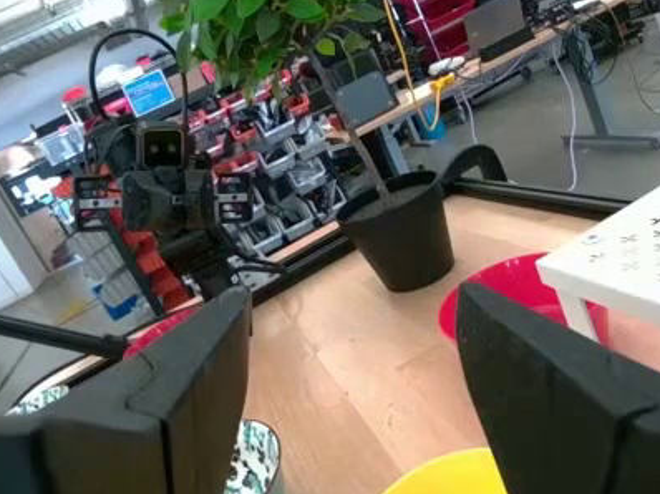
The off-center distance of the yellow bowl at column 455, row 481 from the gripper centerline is 74 mm right.
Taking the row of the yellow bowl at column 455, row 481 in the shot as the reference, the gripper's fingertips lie above it.
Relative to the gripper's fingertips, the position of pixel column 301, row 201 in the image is higher.
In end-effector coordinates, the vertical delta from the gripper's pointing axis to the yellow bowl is 180 mm down.
